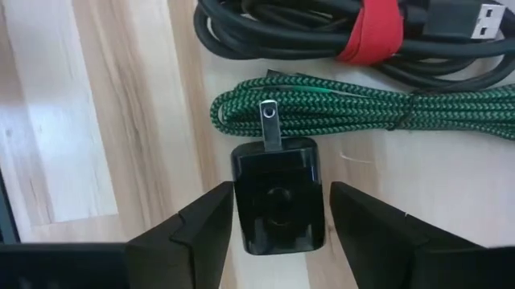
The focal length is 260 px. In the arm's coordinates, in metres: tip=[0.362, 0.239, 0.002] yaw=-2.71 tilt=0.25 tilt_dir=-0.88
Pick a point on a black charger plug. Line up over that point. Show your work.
Black charger plug: at (278, 193)
Where the gripper would land: (283, 191)
Error right in the picture ~ -0.003 m
Error up in the picture ~ 0.003 m
Picture right, in the arm's axes = (cos(yaw), sin(yaw)) = (cos(-2.71), sin(-2.71)) = (-0.908, -0.418)
Picture up, in the arm's axes = (-sin(yaw), cos(yaw)) = (0.418, -0.908)
Move = error right * picture right + error up * picture up = -0.003 * (-0.908, -0.418) + 0.003 * (0.418, -0.908) = (0.004, -0.001) m
Goal = tip + move = (0.362, 0.239) + (0.004, -0.001) = (0.366, 0.238) m
Length of the move = sqrt(0.004**2 + (-0.001)**2) = 0.004 m
Lined up before moving (within 0.02 m)? 0.004 < 0.02, so yes
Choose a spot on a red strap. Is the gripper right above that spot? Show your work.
Red strap: at (370, 25)
Where the gripper would land: (283, 191)
Error right in the picture ~ 0.028 m
Error up in the picture ~ 0.062 m
Picture right, in the arm's axes = (cos(yaw), sin(yaw)) = (cos(-2.71), sin(-2.71)) = (-0.908, -0.418)
Picture up, in the arm's axes = (-sin(yaw), cos(yaw)) = (0.418, -0.908)
Move = error right * picture right + error up * picture up = 0.028 * (-0.908, -0.418) + 0.062 * (0.418, -0.908) = (0.000, -0.068) m
Goal = tip + move = (0.362, 0.239) + (0.000, -0.068) = (0.362, 0.171) m
Length of the move = sqrt(0.000**2 + (-0.068)**2) = 0.068 m
Lined up (within 0.02 m)? 0.068 >= 0.02, so no
